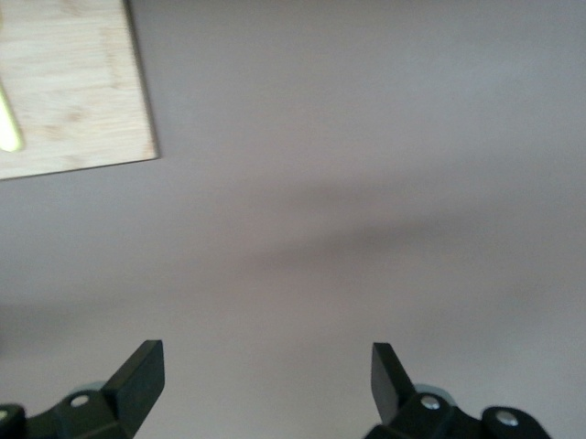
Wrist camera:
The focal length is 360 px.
Seen from the camera, the rectangular wooden cutting board at (69, 87) lies at a depth of 0.418 m.
The Euclidean distance from point (471, 101) to the rectangular wooden cutting board at (69, 87) measures 0.529 m.
Measured from the camera, point (91, 410) is 0.103 m away.
